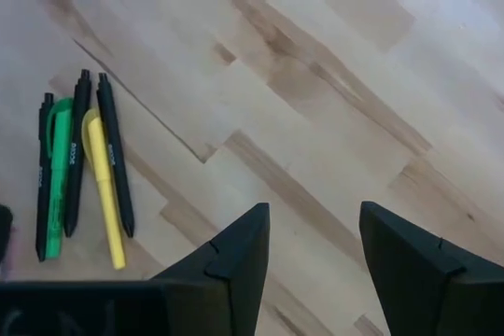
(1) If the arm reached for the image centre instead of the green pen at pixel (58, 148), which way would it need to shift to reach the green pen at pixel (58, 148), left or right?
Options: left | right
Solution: left
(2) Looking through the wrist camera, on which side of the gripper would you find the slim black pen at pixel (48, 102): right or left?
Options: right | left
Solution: left
